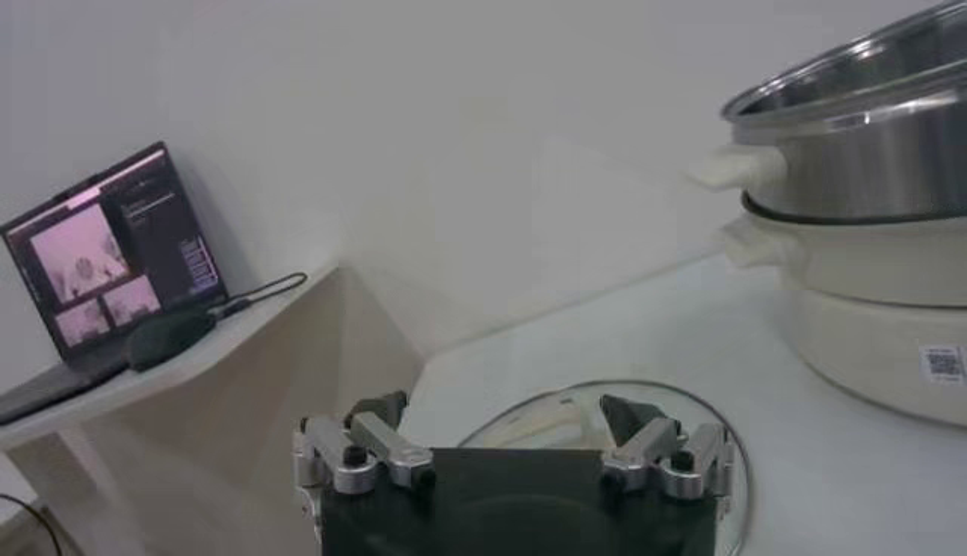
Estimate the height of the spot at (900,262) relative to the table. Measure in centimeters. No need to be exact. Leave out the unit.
13
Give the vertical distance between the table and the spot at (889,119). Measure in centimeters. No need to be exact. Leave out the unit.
21
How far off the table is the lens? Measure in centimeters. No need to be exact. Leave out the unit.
29
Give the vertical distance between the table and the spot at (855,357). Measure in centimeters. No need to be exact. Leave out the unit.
5
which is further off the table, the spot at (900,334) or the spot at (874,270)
spot at (874,270)
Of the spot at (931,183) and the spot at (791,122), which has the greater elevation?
spot at (791,122)
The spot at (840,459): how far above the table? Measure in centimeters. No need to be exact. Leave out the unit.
0
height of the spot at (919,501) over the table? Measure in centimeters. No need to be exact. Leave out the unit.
0
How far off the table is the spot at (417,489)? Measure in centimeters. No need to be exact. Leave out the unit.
22
